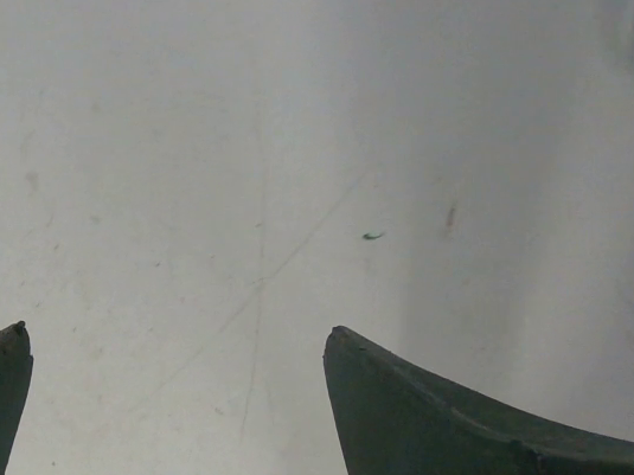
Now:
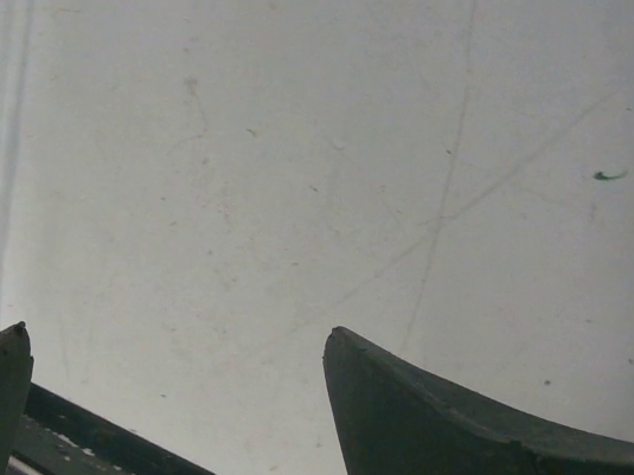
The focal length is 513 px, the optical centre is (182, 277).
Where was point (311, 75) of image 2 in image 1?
[138, 166]
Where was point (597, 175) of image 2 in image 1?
[365, 236]
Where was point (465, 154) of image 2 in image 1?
[270, 226]
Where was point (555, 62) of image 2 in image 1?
[322, 151]
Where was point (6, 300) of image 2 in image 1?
out of view
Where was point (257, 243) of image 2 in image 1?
[116, 315]
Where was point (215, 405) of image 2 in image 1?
[102, 464]
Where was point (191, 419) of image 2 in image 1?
out of view
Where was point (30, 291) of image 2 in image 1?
out of view
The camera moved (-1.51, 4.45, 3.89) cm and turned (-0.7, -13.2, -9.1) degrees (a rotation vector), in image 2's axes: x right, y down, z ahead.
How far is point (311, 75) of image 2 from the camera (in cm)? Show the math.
In image 1: (138, 166)
Lens distortion: small
Without the rotation = (138, 166) rotated by (0.7, 13.2, 9.1) degrees = (275, 162)
Parallax in y = 162 - 75 = 87 px
Pixels from centre = 162 - 277 = -115 px
Depth = (focal length × move down - pixels from centre × move ahead) / parallax = (513 × 4.45 - (-115) × 3.89) / 87 = (2282.85 - (-447.35)) / 87 = 2730.2 / 87 = 31.4 cm
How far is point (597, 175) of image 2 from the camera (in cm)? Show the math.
In image 1: (365, 236)
Lens distortion: too large to triangulate
Depth ≈ 24.8 cm
